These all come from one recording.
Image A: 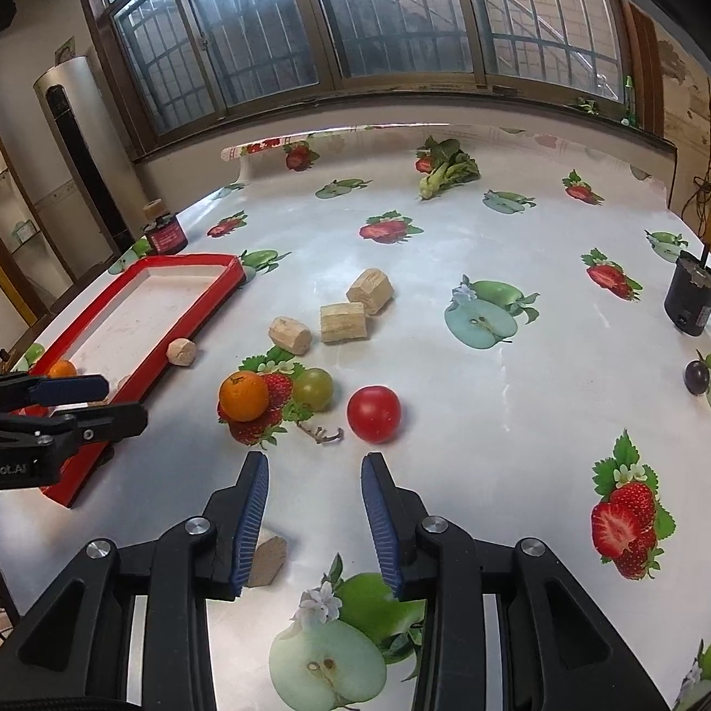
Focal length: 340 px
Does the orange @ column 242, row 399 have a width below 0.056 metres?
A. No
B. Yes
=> B
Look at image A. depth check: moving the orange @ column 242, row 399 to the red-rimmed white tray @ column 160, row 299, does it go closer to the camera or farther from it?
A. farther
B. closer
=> A
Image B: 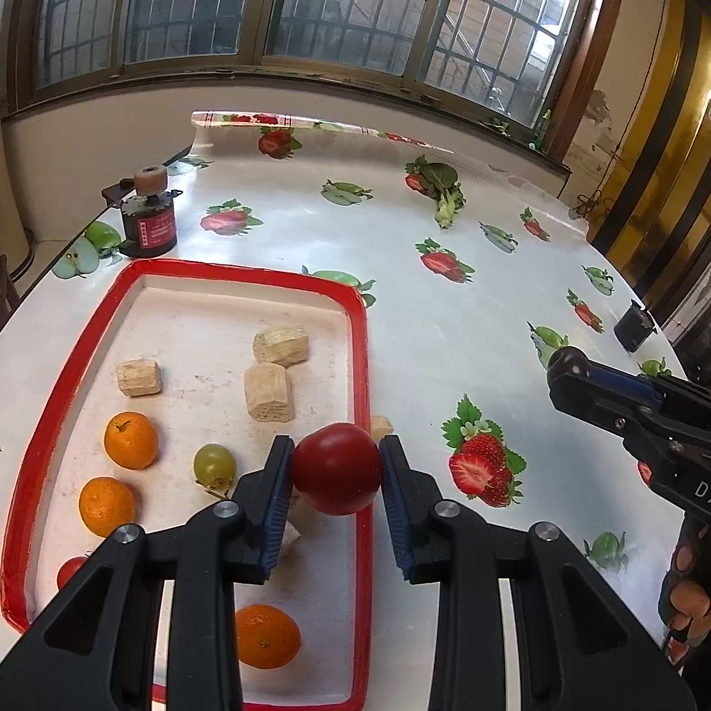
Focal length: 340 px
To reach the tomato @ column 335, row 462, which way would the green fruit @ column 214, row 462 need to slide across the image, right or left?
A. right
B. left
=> A
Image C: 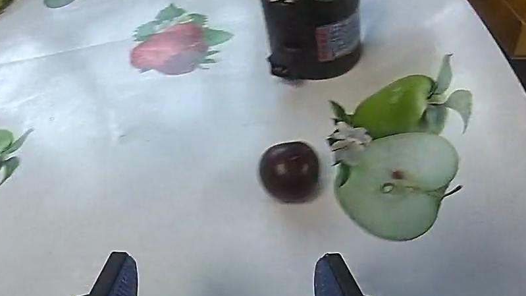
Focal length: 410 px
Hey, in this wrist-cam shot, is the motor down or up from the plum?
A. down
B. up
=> B
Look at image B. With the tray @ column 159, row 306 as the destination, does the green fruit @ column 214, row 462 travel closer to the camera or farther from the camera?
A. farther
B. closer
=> A
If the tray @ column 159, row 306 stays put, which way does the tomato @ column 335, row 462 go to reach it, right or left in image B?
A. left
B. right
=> A
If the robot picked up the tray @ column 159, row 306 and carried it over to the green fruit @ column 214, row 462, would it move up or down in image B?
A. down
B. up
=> A
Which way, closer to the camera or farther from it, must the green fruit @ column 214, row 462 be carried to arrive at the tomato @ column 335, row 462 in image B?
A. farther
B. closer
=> B
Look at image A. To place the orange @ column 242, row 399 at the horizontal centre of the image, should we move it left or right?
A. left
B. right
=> B
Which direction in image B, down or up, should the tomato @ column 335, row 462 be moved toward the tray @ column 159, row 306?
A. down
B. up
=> B
